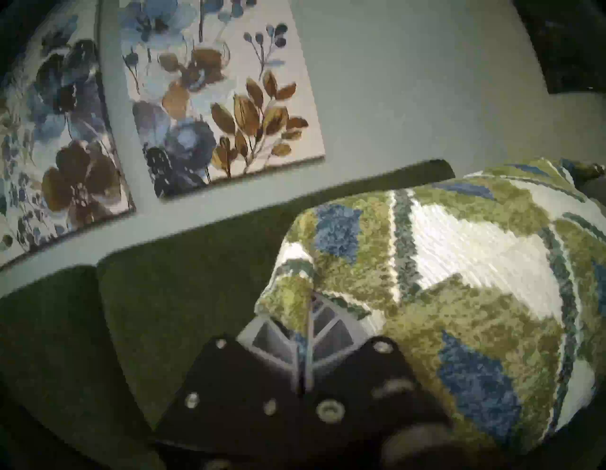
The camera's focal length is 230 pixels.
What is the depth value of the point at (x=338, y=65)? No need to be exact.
33 inches.
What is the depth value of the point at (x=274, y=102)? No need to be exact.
30 inches.
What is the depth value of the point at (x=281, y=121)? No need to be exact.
31 inches.
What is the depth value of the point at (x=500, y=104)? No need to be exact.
44 inches.
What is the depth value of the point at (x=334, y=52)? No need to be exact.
32 inches.
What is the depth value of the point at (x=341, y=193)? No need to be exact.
23 inches.
